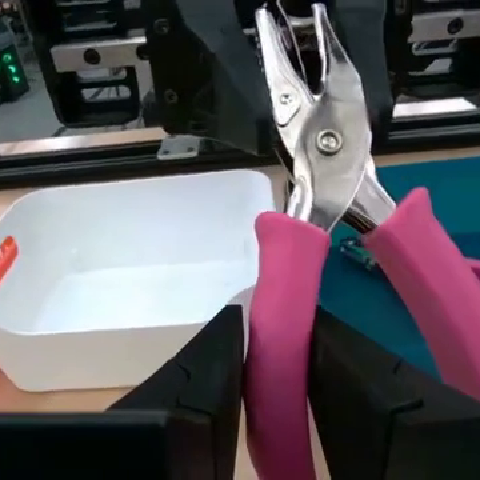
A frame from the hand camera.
For the arm to point straight at the pink-handled metal pliers near x=322, y=119, its up/down shift in the gripper's own frame is 1.9 inches up.
The forward offset of the pink-handled metal pliers near x=322, y=119 from the gripper's fingertips along the approach axis is 0.3 inches.
Horizontally, the pink-handled metal pliers near x=322, y=119 are offset from the gripper to the right.
